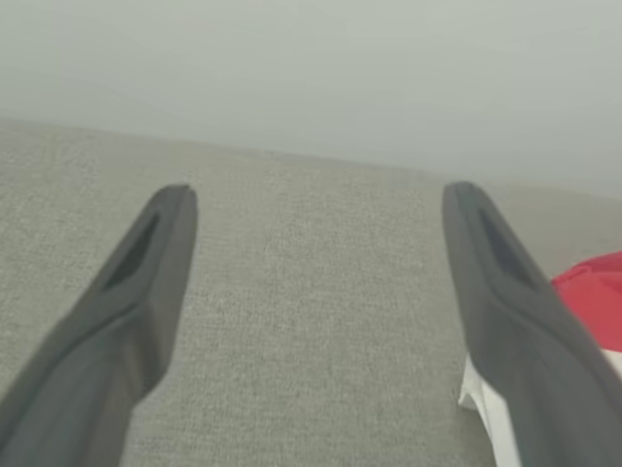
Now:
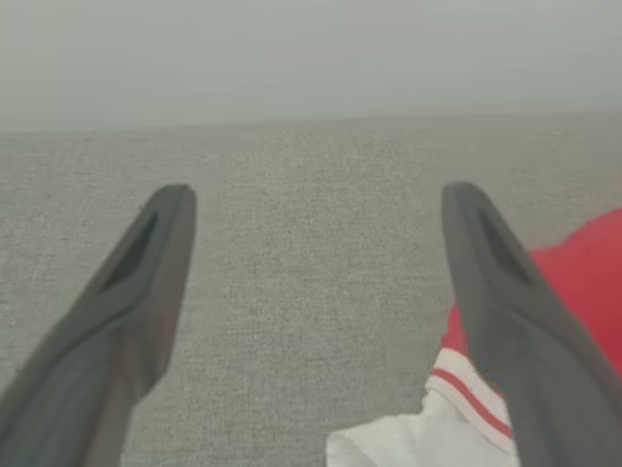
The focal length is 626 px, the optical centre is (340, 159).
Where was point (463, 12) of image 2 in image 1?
[455, 80]
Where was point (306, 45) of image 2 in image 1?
[306, 86]
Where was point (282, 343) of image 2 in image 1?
[241, 341]
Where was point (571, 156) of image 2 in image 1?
[528, 224]
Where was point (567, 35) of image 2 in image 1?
[547, 117]
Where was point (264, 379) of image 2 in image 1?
[221, 369]
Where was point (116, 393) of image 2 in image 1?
on the gripper
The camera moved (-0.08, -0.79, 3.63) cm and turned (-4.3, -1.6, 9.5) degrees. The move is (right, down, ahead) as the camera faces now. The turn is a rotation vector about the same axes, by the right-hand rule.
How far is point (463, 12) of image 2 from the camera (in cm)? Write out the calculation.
In image 1: (455, 80)
Lens distortion: small
Without the rotation = (455, 80) rotated by (4.3, 1.6, -9.5) degrees = (456, 12)
Disparity in x = 456 - 463 = -7 px, too small to triangulate
Depth by eye ≈ 61.8 cm
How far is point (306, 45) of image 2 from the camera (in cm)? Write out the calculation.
In image 1: (306, 86)
Lens distortion: small
Without the rotation = (306, 86) rotated by (4.3, 1.6, -9.5) degrees = (308, 43)
Disparity in x = 308 - 306 = 2 px, too small to triangulate
Depth by eye ≈ 61.6 cm
